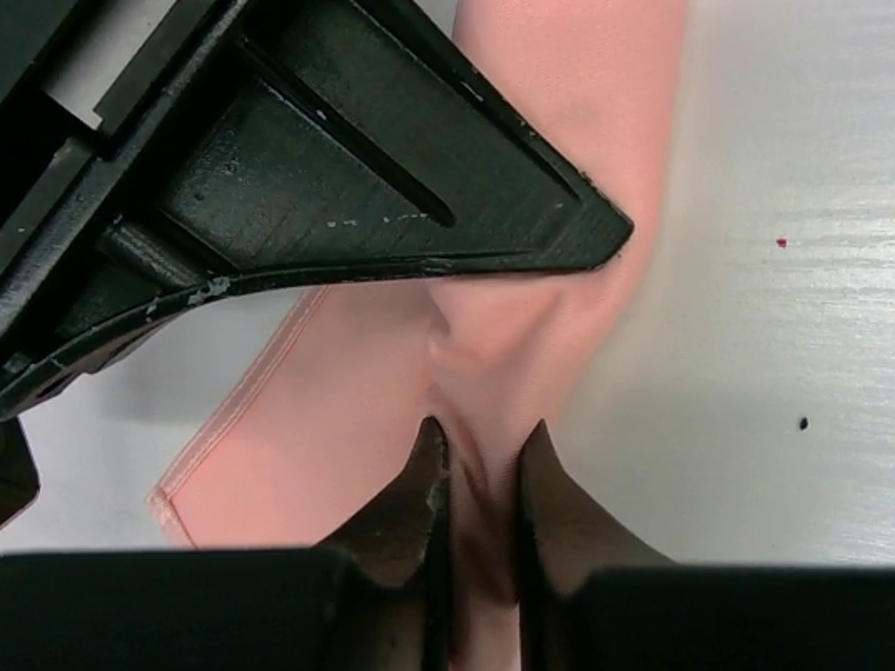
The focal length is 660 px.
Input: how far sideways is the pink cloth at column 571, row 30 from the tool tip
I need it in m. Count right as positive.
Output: 0.02
